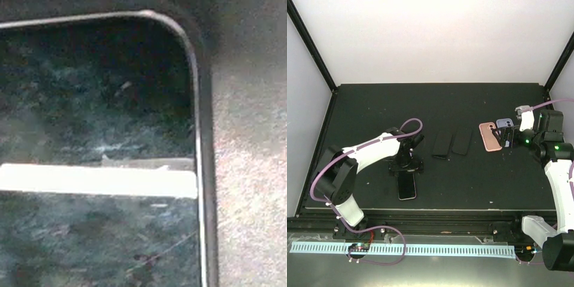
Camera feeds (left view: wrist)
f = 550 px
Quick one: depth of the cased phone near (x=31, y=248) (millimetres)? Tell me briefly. I'd say 116 mm.
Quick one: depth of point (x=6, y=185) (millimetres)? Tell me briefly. I'd say 109 mm.
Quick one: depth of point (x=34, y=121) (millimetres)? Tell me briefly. I'd say 104 mm.
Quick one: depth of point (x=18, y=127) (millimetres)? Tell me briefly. I'd say 104 mm.
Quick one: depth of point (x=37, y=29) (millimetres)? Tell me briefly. I'd say 97 mm.
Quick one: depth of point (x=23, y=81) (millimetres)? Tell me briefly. I'd say 101 mm.
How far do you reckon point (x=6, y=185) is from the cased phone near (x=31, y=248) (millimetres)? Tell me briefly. roughly 16 mm
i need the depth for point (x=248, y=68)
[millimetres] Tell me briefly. About 114 mm.
